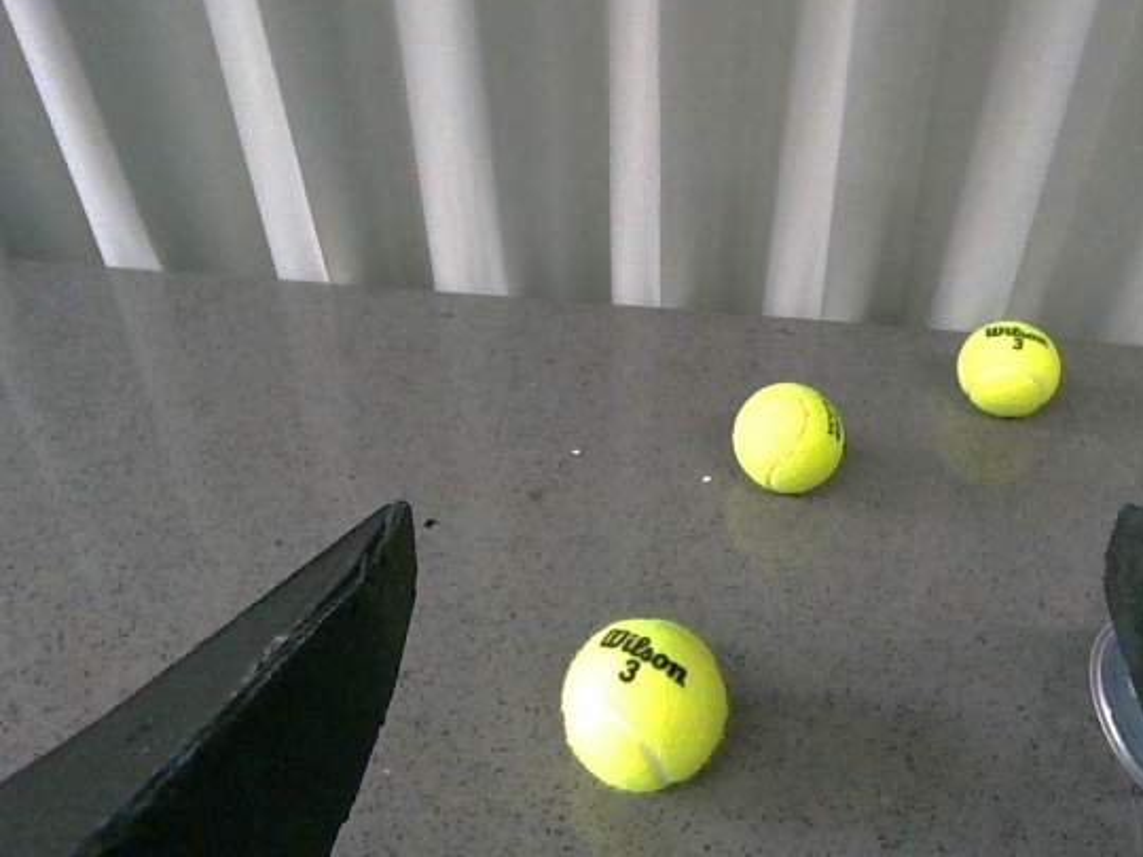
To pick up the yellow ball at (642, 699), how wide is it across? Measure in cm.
6.5

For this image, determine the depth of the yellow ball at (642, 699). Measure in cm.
32.2

